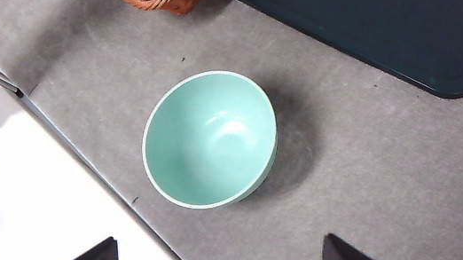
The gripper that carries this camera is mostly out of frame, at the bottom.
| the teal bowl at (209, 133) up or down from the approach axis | down |
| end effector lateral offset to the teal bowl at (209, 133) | left: 1.0cm |
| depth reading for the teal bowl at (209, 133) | 38.4cm |
